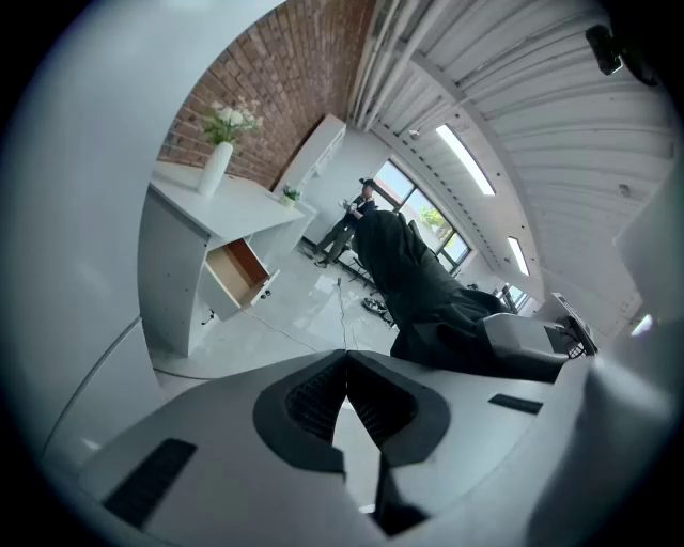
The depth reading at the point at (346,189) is 3.08 m.
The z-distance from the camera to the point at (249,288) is 0.71 m.
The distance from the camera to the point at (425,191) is 3.39 m.
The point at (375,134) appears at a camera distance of 2.69 m.
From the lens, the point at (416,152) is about 2.80 m away.
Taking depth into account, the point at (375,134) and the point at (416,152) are 0.93 m apart.
